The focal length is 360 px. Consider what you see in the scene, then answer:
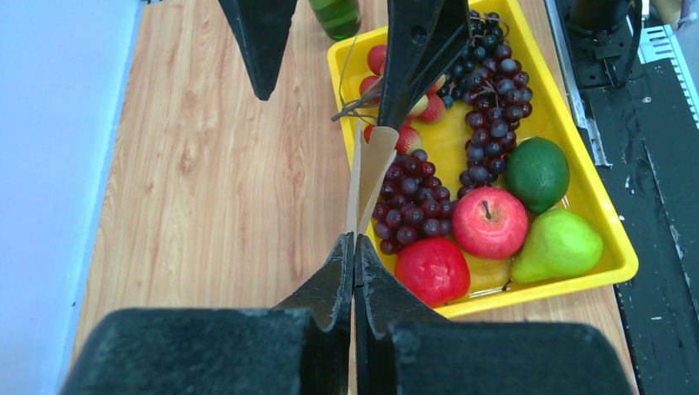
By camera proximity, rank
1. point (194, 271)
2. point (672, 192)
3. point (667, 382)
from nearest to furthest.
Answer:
point (667, 382)
point (672, 192)
point (194, 271)

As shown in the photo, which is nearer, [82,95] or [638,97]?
[638,97]

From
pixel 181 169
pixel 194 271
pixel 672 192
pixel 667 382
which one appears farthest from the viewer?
pixel 181 169

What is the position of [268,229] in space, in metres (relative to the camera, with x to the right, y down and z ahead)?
(-0.111, 0.044, 0.500)

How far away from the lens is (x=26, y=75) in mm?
535

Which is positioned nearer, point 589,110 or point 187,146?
point 589,110

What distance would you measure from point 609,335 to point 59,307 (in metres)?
0.72

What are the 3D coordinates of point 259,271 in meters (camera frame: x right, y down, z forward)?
(-0.120, 0.099, 0.484)

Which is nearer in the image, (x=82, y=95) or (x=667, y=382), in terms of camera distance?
(x=667, y=382)

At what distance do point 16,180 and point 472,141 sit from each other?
2.010 feet

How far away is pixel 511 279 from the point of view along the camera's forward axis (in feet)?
1.26

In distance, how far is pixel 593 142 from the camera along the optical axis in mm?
422

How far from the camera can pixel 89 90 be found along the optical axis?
0.63 m

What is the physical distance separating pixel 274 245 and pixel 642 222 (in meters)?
0.43

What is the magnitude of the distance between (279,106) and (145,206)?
10.25 inches

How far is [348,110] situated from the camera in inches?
17.52

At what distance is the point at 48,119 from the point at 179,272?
31.8 centimetres

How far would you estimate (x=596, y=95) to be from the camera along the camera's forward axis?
0.44 metres

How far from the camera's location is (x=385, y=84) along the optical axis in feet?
0.60

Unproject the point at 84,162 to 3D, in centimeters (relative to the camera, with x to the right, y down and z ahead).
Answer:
(-44.1, -5.8, 60.7)

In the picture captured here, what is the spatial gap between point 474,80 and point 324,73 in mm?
232

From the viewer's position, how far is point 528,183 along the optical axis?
37.2 cm

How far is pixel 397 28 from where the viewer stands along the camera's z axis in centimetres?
15.6
